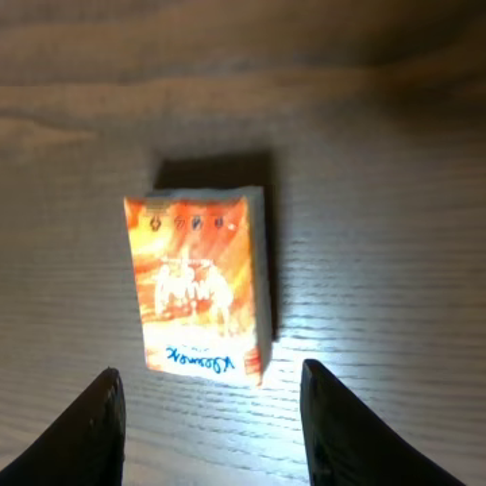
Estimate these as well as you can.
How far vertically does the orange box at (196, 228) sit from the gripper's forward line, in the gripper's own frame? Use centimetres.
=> up by 1.1
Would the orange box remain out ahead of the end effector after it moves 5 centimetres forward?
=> yes
